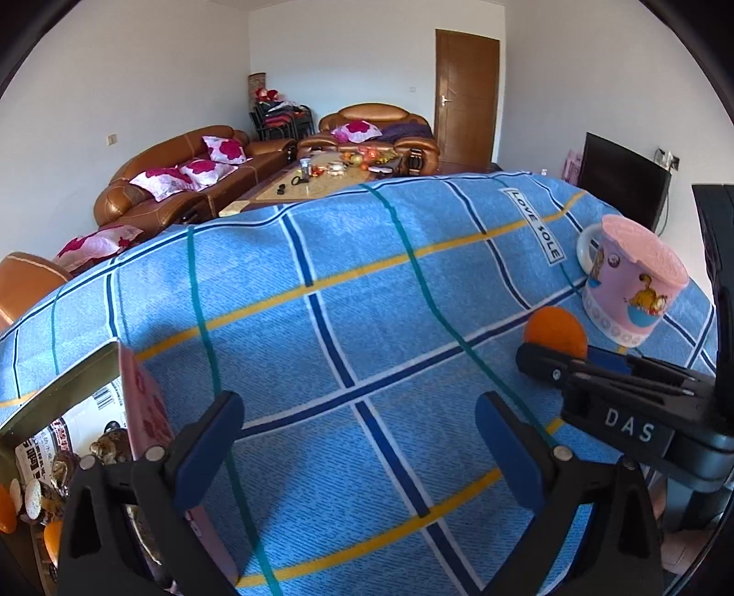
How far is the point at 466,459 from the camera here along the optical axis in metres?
0.120

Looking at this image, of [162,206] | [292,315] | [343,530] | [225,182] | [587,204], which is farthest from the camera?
[225,182]

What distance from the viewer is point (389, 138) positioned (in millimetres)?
2619

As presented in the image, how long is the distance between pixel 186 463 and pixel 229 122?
3808 millimetres

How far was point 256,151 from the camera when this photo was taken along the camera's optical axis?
2.513 meters

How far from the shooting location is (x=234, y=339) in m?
0.171

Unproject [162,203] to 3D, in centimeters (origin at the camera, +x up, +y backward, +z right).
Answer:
(70.4, -137.3, -125.1)

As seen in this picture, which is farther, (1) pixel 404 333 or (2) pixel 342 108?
(2) pixel 342 108

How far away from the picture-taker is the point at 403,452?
126 millimetres

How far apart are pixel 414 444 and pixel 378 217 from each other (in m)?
0.159

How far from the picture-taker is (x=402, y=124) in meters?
2.647

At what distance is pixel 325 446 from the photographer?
13.1 centimetres

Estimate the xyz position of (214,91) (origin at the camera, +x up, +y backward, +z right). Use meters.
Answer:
(2.632, -2.211, -1.702)

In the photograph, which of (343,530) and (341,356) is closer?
(343,530)

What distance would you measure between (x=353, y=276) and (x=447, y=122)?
4.031 meters

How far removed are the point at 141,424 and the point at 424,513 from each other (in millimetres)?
139

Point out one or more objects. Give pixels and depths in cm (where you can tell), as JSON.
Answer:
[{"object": "pink box", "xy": [142, 413], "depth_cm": 10.4}, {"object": "cloth", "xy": [367, 298], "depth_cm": 19.3}, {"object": "dark TV", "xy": [624, 184]}]

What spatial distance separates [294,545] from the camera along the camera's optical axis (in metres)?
0.093
